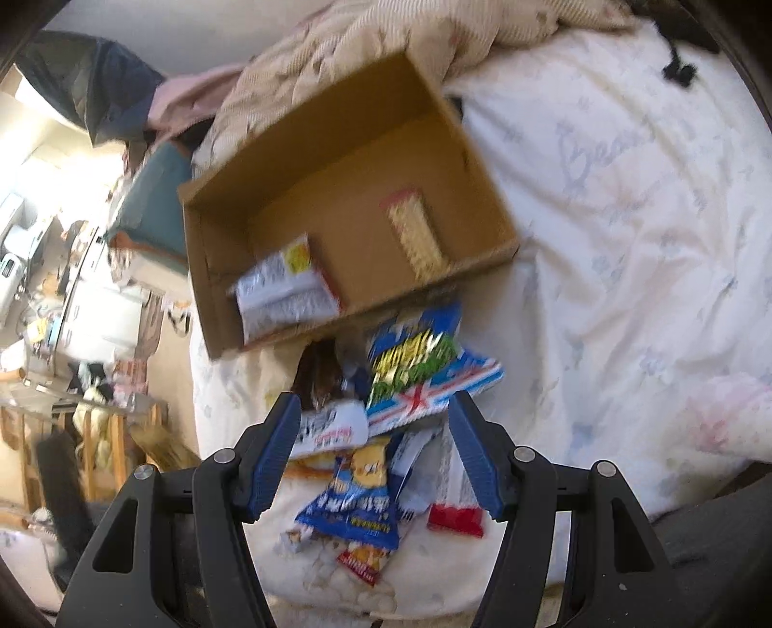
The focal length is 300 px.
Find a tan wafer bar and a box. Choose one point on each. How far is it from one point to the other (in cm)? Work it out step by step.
Tan wafer bar: pixel (417, 237), depth ~ 25.9 cm
Box: pixel (488, 241), depth ~ 23.8 cm
Offset across the image ~ 6.0 cm
Depth offset = 25.9 - 23.8 = 2.1 cm
Distance = sqrt(offset across the image**2 + depth offset**2) = sqrt(6.0**2 + 2.1**2) = 6.4 cm
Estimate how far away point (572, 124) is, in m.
0.209
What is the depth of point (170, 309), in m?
1.257
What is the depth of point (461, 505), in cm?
17.4
